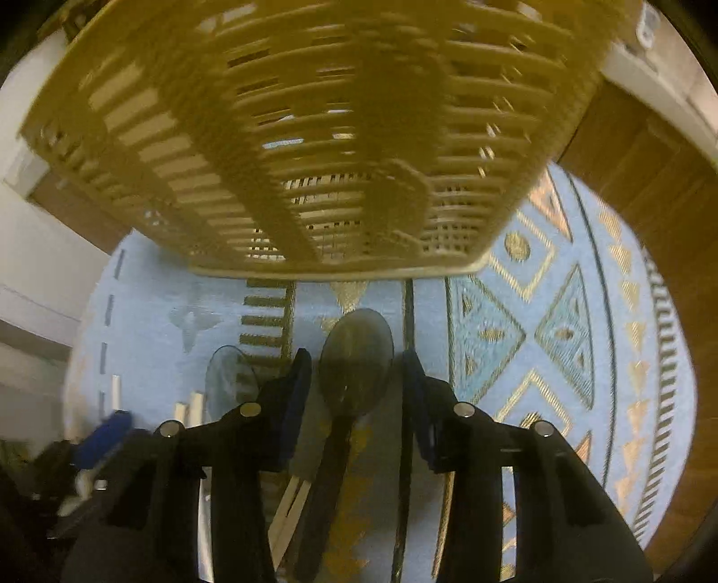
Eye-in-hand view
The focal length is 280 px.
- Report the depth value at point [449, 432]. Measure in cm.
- around 7.3 cm
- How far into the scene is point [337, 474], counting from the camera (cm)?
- around 11.1 cm
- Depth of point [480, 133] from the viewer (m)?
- around 0.053 m
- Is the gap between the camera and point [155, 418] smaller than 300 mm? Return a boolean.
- true
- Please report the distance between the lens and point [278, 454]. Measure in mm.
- around 66 mm
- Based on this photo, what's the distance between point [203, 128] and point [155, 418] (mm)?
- around 174 mm
